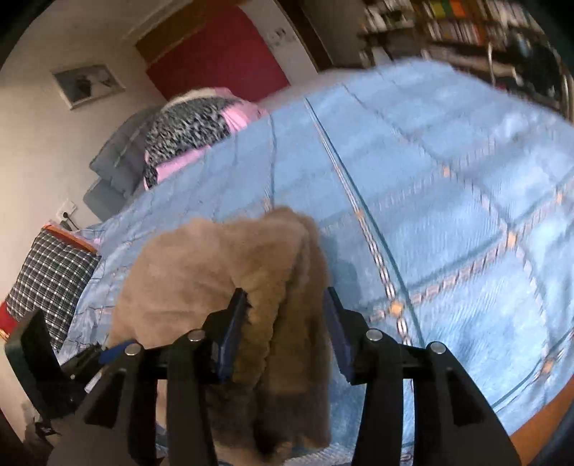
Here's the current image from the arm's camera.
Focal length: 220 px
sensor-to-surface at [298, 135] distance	51 centimetres
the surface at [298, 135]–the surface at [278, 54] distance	352 centimetres
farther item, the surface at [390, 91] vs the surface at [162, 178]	the surface at [162, 178]
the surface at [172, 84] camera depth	263 centimetres
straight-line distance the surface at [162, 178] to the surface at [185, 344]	125 centimetres
